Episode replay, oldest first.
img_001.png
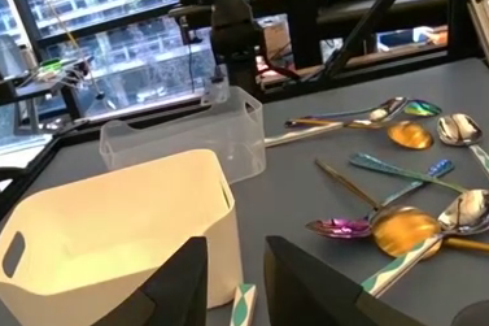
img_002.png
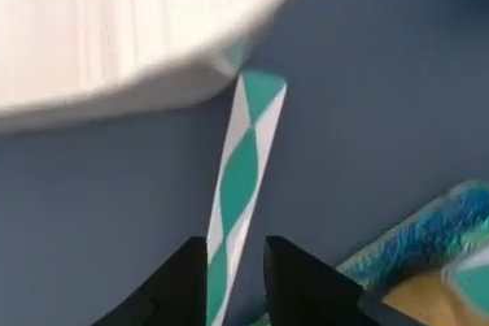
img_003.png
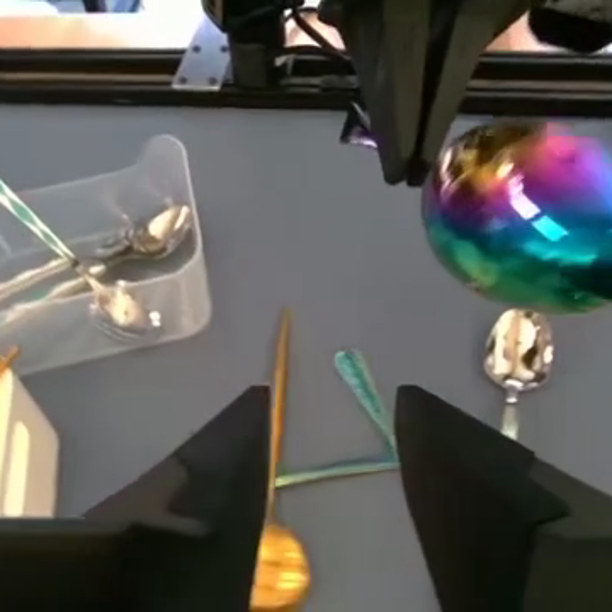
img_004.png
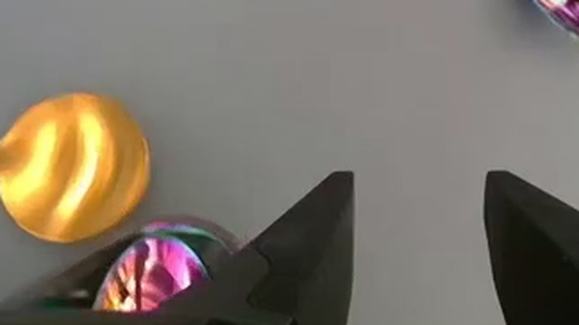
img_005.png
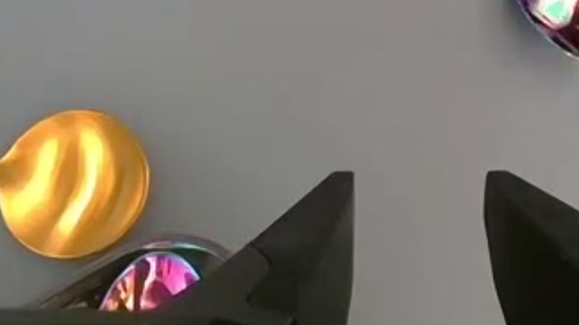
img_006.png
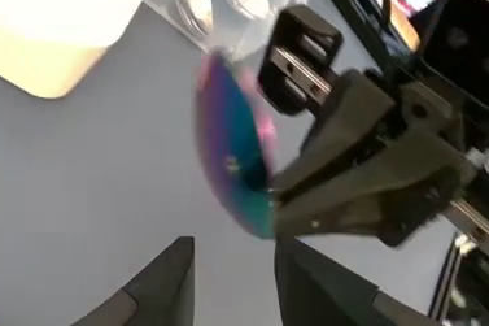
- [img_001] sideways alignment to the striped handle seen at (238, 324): right 2.0 centimetres
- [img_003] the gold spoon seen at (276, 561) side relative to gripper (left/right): left
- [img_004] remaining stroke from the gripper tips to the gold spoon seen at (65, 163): 7.2 centimetres
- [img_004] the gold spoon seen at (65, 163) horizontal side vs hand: left
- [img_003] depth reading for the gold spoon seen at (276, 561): 30.4 centimetres
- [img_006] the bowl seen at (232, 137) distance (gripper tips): 3.5 centimetres
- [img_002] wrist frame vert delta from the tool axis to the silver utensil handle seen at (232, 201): up 0.5 centimetres
